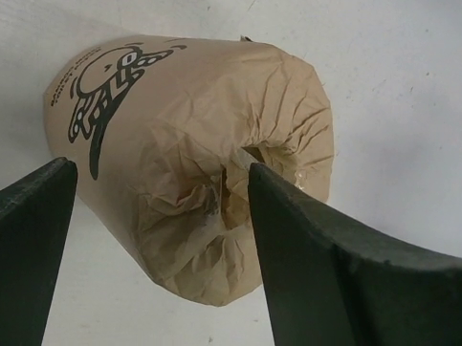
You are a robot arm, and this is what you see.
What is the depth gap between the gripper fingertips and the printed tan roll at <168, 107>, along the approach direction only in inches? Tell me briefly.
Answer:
Around 0.3 inches forward.
